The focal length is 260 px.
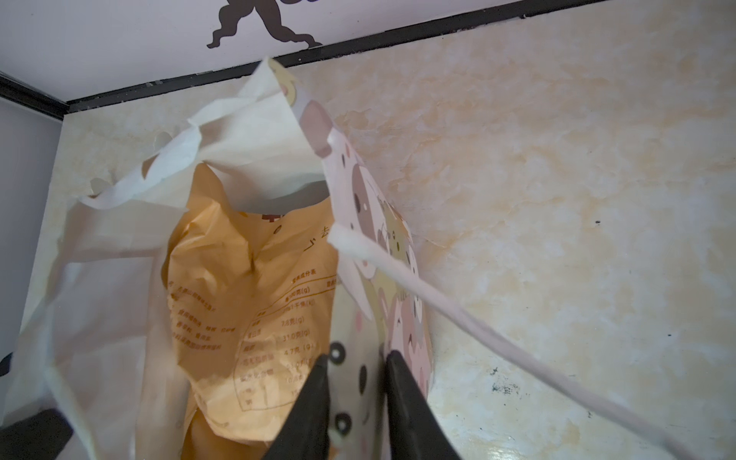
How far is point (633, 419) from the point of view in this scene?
239mm

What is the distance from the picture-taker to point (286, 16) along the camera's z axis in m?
0.391

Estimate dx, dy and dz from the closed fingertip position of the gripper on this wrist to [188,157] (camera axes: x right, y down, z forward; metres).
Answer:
(-0.075, -0.076, 0.022)

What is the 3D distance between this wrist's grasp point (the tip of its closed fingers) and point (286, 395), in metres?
0.043

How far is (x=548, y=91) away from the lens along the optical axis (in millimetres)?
303

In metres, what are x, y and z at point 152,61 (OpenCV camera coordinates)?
(-0.380, -0.272, 0.477)

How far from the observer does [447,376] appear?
286 millimetres

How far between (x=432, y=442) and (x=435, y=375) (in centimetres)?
27.1

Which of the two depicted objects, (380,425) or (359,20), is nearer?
(380,425)

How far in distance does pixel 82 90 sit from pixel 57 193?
0.212 m

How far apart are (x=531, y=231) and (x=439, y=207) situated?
101 mm

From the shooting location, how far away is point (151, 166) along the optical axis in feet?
0.388

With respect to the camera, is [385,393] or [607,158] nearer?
[385,393]

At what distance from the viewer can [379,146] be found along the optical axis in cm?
35.0

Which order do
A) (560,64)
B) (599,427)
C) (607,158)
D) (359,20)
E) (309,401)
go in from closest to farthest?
(309,401), (599,427), (607,158), (560,64), (359,20)

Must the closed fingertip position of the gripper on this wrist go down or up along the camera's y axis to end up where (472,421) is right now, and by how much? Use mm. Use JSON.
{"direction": "down", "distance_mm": 152}

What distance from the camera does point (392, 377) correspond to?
0.080m

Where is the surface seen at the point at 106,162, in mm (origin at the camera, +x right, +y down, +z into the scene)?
(-492, -101, 505)

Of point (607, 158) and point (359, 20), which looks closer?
point (607, 158)

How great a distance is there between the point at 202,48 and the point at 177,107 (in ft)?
0.354

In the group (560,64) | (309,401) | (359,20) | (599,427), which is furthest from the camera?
(359,20)

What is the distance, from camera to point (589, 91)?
29.2 cm

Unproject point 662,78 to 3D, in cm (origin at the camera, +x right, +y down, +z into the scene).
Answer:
(32.7, -13.9, 27.4)

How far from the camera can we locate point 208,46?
44.3 centimetres

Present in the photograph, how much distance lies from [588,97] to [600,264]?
174mm

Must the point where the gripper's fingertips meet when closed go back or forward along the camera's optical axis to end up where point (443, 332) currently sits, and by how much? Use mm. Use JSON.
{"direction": "forward", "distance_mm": 200}

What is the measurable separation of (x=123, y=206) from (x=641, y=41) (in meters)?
0.492
